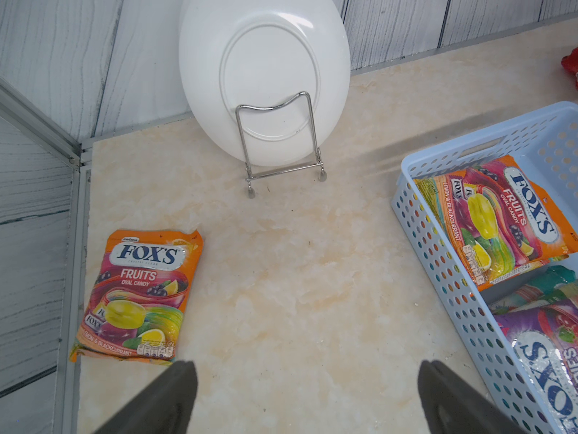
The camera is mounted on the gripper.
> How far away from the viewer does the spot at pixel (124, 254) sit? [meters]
Approximately 0.326 m.
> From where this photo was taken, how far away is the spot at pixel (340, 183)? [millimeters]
Looks like 371 mm.
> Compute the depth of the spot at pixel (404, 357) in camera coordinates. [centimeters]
It's 27.3 cm away.
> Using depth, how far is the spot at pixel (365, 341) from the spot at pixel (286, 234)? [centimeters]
About 16.3 cm, straight-line.
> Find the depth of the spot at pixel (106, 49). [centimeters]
About 37.0 cm.
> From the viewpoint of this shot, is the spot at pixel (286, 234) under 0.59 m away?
Yep.
